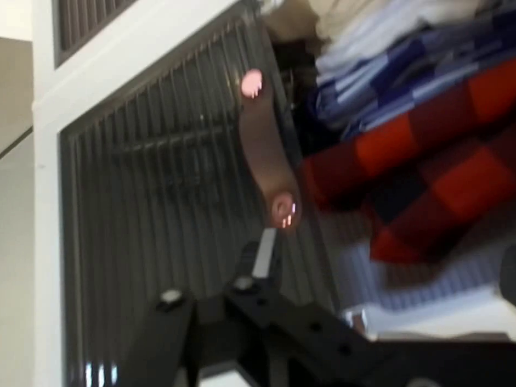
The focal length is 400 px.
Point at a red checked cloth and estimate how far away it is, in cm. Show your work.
Pixel: (438, 165)
Edge pixels: (443, 93), (497, 204)
Apparent span = sqrt((497 - 443)^2 + (204 - 93)^2) = 123 px
Actual span ≈ 8.1 cm
Depth = focal length * actual span / apparent span = 400 * 8.1 / 123 = 26.3 cm
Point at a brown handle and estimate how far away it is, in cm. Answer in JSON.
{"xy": [261, 141], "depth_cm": 21.6}
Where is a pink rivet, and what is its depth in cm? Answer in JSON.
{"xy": [251, 84], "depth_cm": 23.1}
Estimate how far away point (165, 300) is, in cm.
10.4
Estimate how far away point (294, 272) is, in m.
0.204
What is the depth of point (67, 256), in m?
0.286
